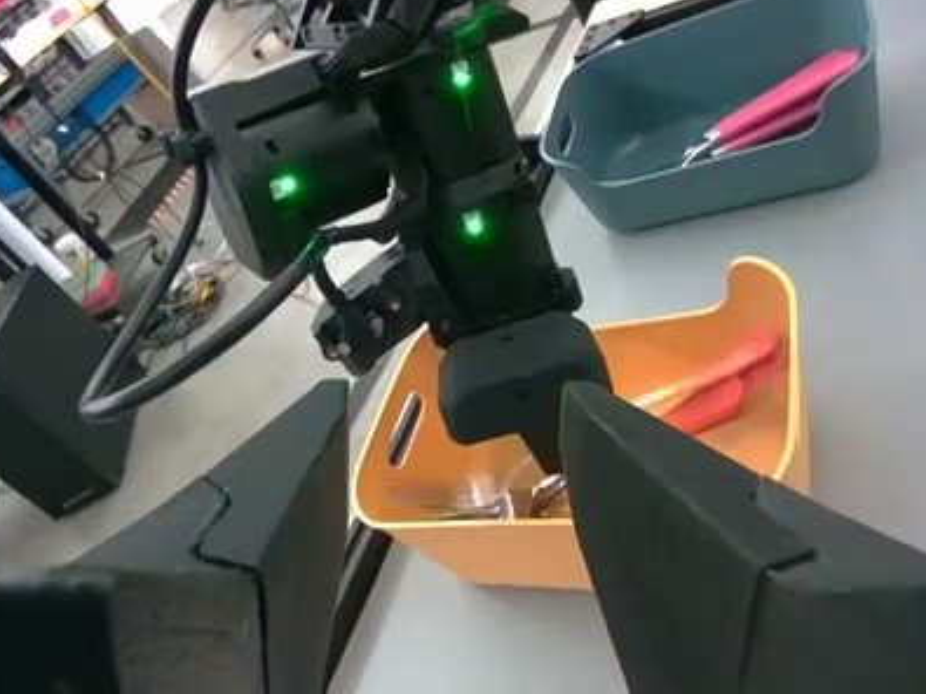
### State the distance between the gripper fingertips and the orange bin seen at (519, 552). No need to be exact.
24 cm

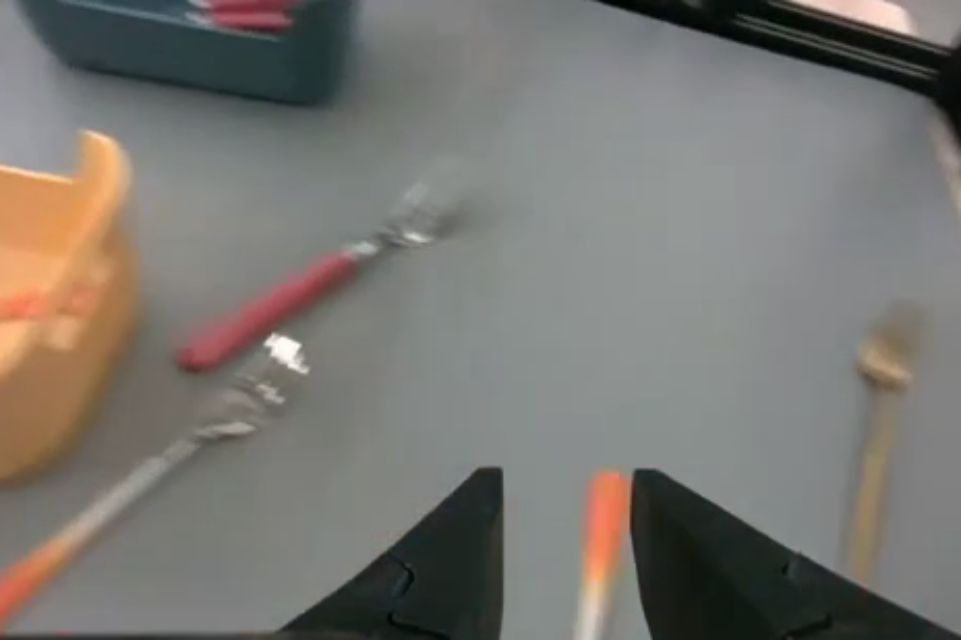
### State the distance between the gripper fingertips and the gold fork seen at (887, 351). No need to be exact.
35 cm

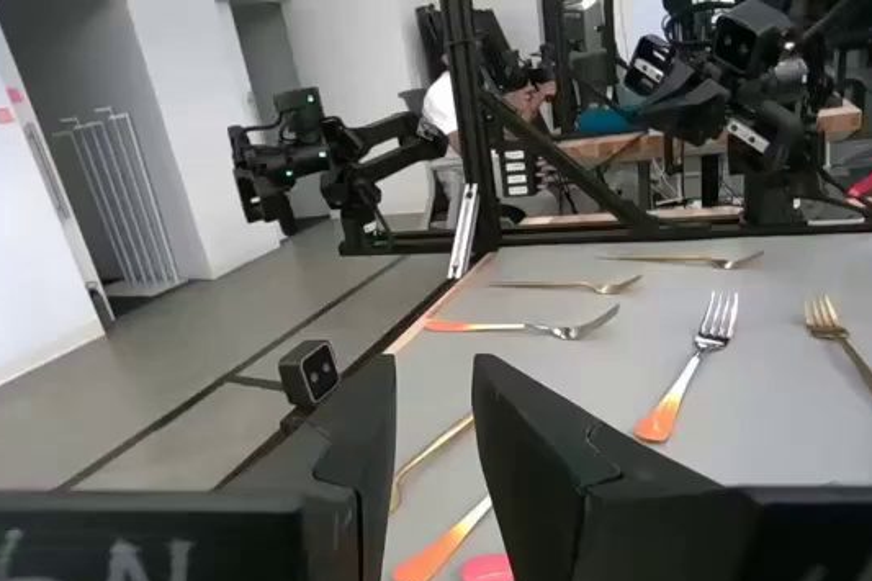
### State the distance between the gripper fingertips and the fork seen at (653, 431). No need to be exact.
28 cm

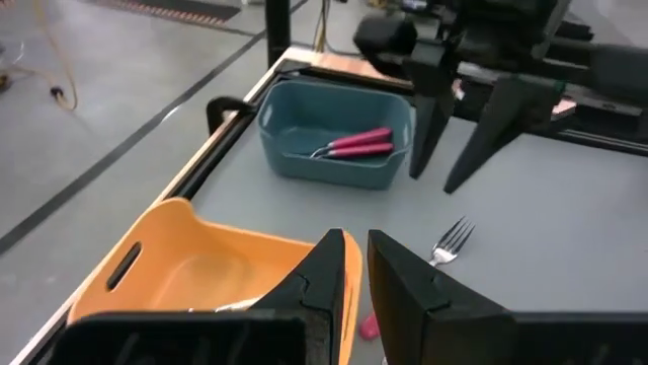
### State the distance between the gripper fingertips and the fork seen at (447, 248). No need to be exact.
31 cm

